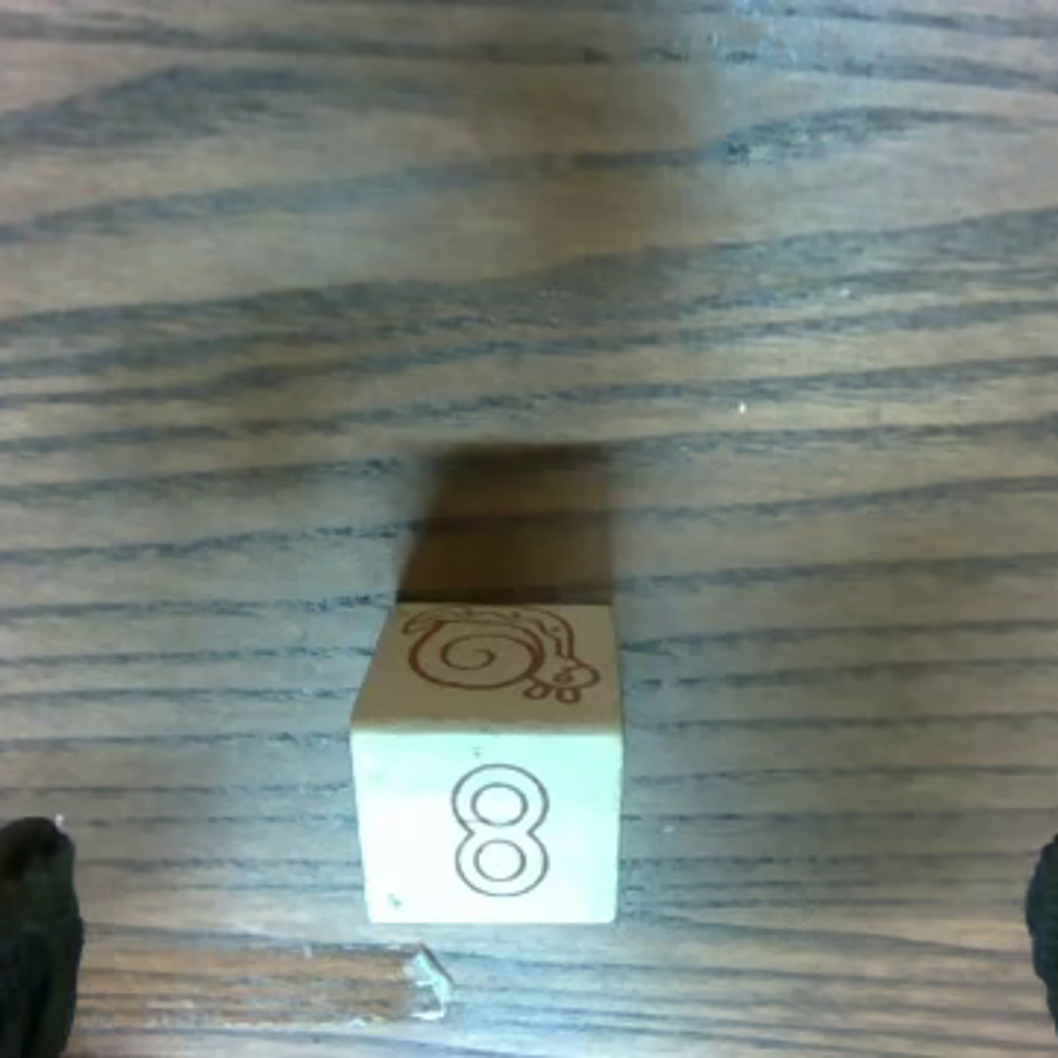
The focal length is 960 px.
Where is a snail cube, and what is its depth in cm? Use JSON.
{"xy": [489, 715], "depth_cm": 10.5}
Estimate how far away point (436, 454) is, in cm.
12.3
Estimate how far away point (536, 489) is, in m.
0.125
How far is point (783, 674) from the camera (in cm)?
13.6
